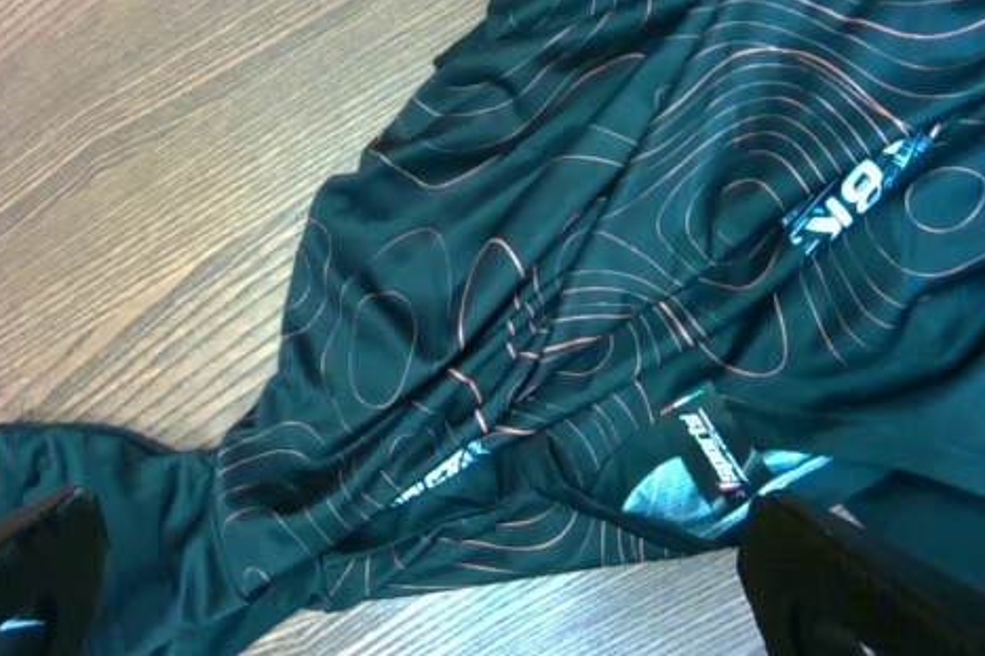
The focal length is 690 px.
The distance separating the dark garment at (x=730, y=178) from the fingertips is 26cm.
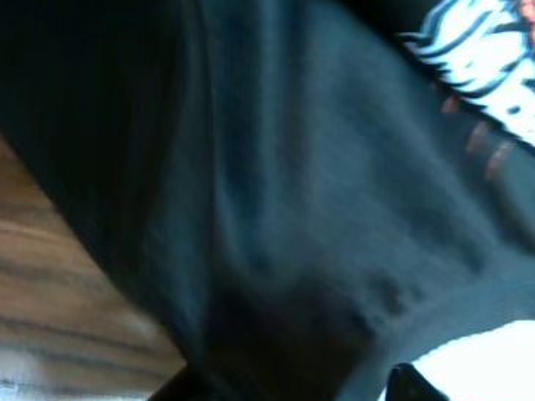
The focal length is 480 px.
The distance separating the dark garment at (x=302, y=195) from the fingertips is 4cm.
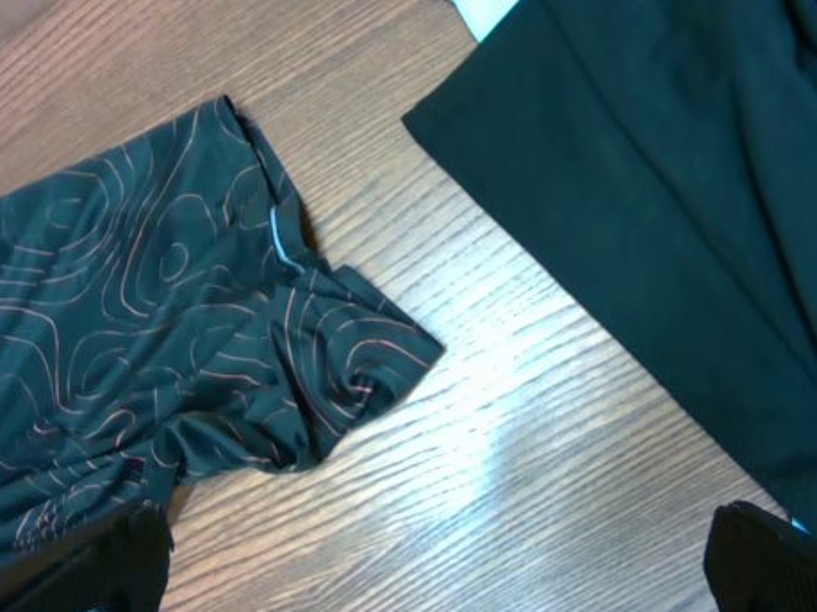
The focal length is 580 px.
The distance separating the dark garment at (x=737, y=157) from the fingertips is 27cm.
